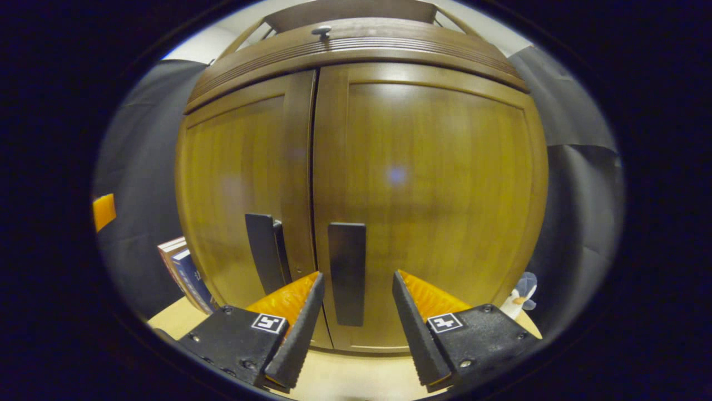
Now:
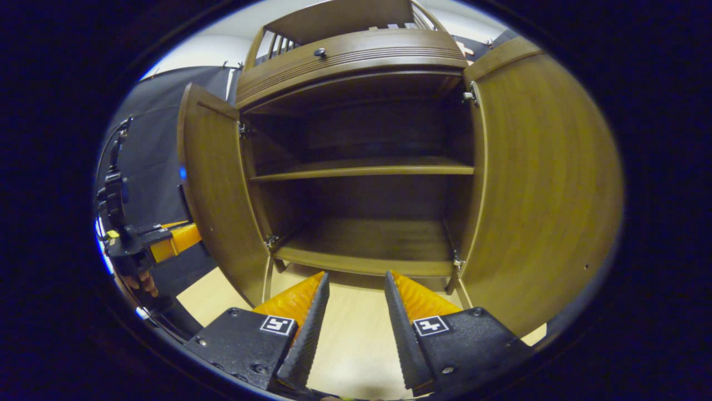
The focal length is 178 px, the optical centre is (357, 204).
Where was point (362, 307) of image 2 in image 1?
hidden
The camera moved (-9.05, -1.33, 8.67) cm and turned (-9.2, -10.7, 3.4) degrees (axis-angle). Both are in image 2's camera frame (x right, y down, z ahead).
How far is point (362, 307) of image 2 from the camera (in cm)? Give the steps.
Same point in image 1: hidden, so can't triangulate
Estimated depth ≈ 38.6 cm
